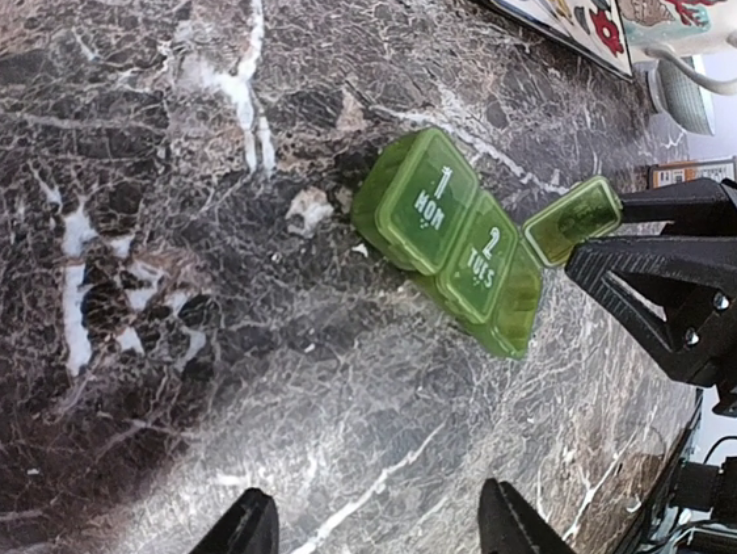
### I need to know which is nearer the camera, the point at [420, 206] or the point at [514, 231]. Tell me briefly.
Should be the point at [420, 206].

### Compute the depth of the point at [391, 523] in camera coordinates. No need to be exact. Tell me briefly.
Roughly 0.15m from the viewpoint.

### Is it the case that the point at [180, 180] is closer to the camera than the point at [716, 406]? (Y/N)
Y

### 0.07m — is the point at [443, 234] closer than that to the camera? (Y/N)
N

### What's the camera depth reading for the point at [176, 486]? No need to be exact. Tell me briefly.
Roughly 0.11m from the viewpoint.

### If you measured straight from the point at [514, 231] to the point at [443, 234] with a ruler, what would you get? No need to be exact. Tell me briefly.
The distance is about 0.04m.

